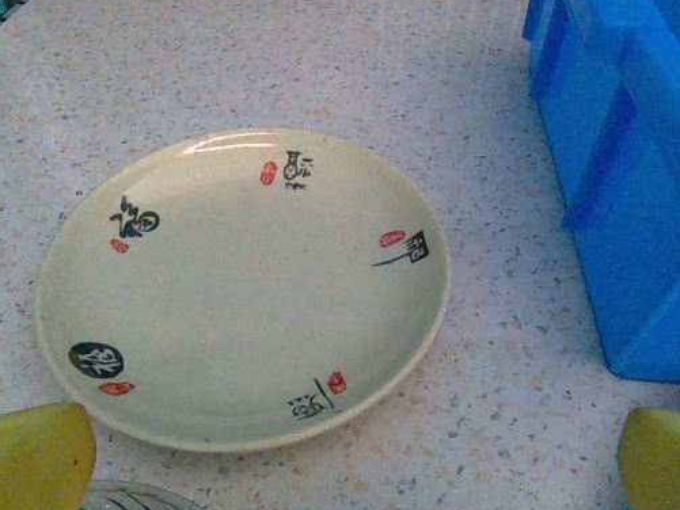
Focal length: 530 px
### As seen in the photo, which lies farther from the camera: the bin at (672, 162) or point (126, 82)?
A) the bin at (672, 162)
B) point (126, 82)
B

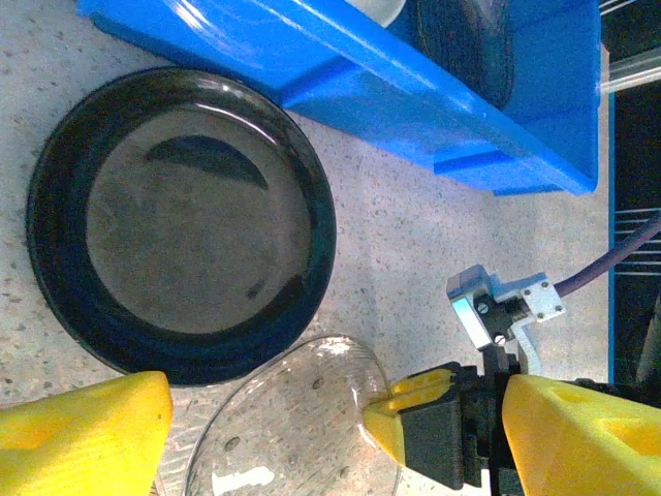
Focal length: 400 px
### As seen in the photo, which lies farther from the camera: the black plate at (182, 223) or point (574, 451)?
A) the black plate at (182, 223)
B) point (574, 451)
A

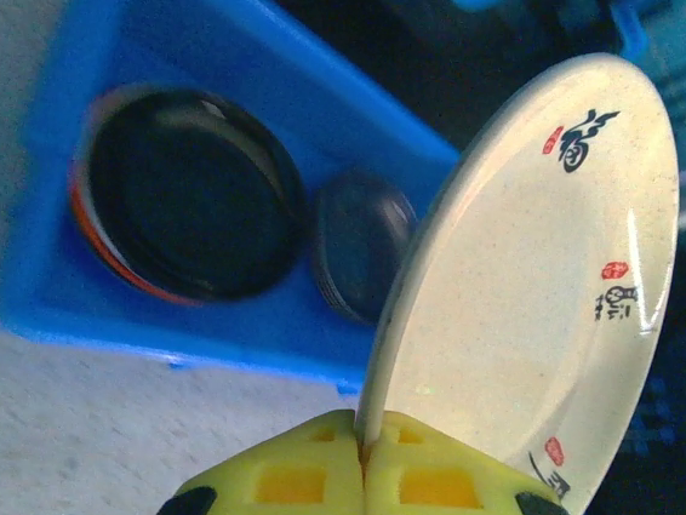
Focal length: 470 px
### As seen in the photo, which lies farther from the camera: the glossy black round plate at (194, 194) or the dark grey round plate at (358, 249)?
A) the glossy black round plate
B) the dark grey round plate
B

